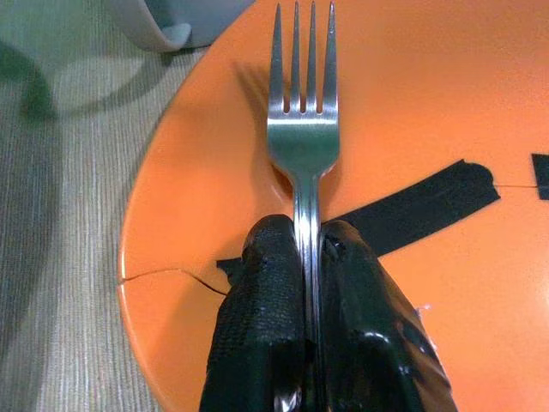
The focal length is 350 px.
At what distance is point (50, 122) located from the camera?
148mm

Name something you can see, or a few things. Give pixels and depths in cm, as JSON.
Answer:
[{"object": "steel fork", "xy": [304, 129], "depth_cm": 11.7}]

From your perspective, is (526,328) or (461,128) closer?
(526,328)

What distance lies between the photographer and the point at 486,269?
10.5cm

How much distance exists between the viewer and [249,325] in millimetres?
61

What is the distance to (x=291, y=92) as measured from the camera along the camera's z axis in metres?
0.12

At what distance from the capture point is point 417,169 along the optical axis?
11.9 cm

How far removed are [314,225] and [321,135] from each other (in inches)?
1.26

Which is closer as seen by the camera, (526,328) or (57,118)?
(526,328)

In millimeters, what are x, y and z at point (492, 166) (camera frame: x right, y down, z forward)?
(73, -13, 118)

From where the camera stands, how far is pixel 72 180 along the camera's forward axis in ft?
0.44

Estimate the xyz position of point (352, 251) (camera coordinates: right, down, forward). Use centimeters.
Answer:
(1.7, 1.0, 7.8)

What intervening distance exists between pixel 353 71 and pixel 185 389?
0.396 feet

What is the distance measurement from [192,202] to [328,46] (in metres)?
0.07

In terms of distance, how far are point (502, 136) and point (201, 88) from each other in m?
0.11

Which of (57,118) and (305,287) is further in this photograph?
(57,118)

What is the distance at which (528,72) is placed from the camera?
12.9cm

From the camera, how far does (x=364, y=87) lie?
13.2 cm
